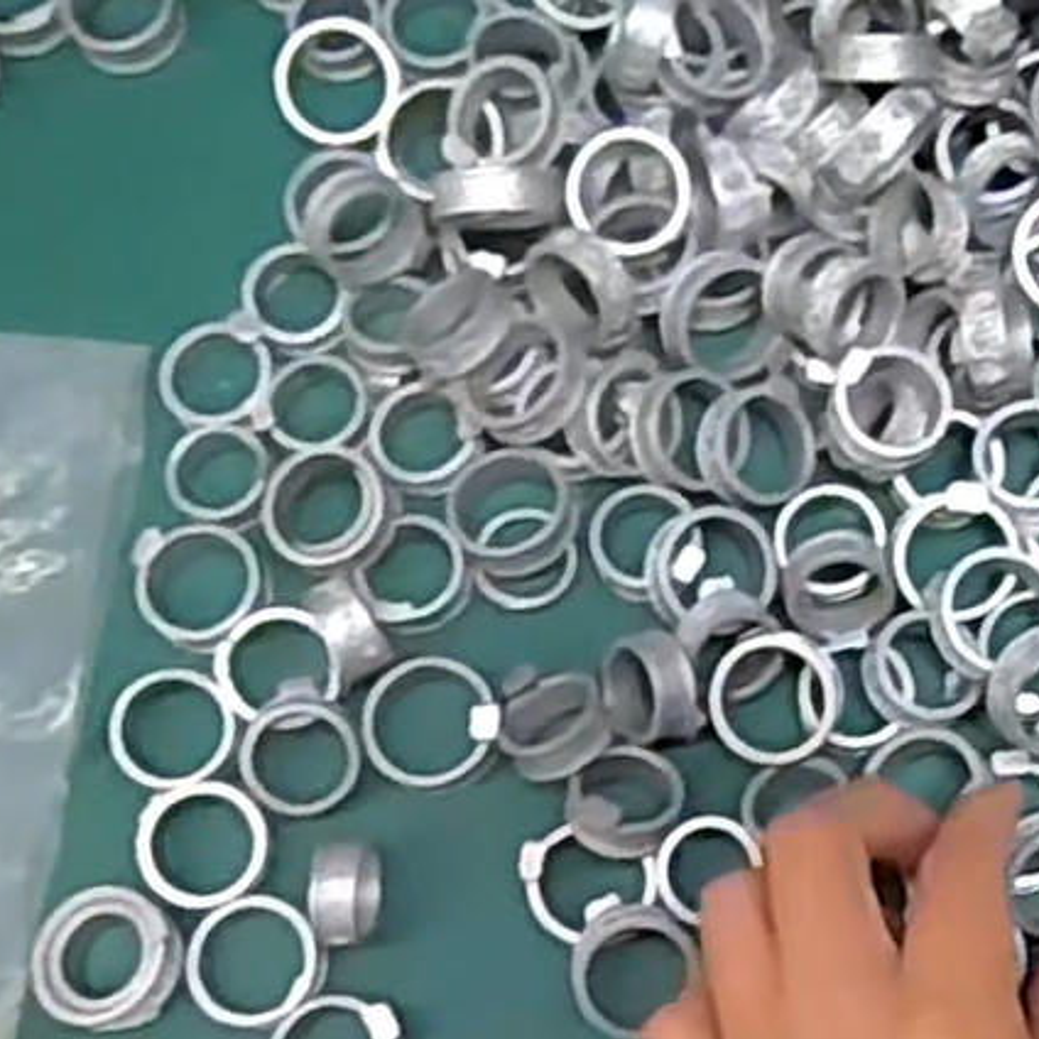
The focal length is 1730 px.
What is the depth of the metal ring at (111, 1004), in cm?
34.4
